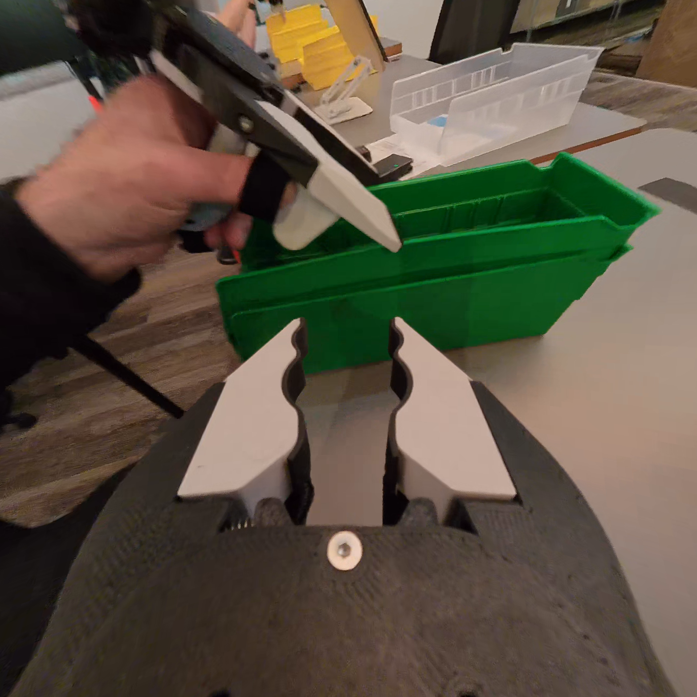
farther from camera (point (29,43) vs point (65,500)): Point (29,43).
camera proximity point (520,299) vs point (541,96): Point (520,299).
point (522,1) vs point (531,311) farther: Point (522,1).
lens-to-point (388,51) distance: 1260 millimeters.
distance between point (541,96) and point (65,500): 1675 millimeters.
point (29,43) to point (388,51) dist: 2933 millimeters.
